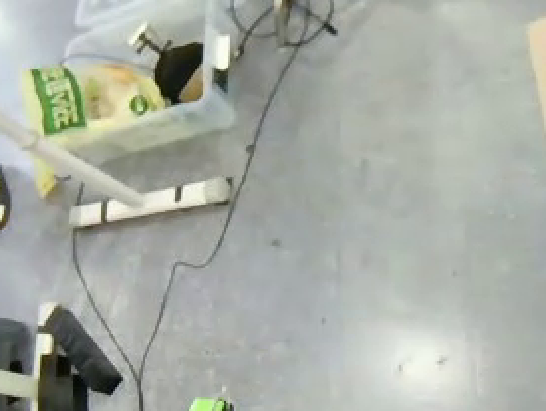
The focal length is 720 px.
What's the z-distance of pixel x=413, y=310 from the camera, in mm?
1448
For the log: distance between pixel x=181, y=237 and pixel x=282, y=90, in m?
0.447
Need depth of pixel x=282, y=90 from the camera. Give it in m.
1.796
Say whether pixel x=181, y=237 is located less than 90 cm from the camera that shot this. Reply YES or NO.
NO
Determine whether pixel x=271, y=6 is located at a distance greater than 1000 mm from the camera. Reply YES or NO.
YES
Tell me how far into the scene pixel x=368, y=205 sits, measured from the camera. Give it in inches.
62.0
